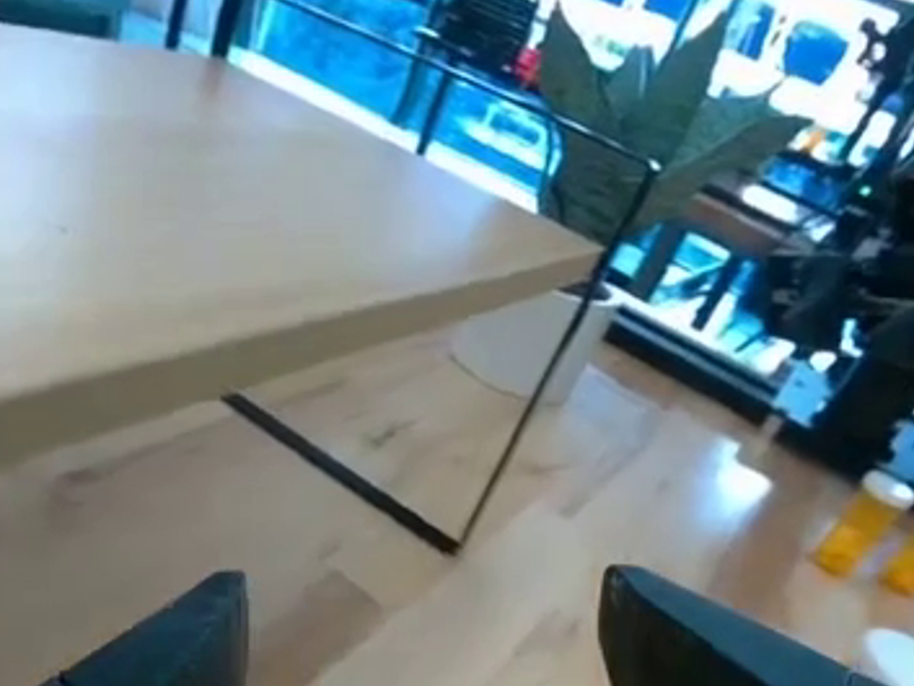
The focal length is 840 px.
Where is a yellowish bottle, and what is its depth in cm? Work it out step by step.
Position in the image: (884, 500)
Edge pixels: (832, 574), (896, 479)
Size in pixels = sqrt((896 - 832)^2 + (574 - 479)^2) = 115 px
True size: about 6.5 cm
Distance from the camera = focal length * true size / size in pixels = 840 * 6.5 / 115 = 47.5 cm
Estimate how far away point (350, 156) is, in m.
0.30
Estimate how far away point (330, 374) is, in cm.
49.6
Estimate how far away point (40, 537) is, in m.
0.31
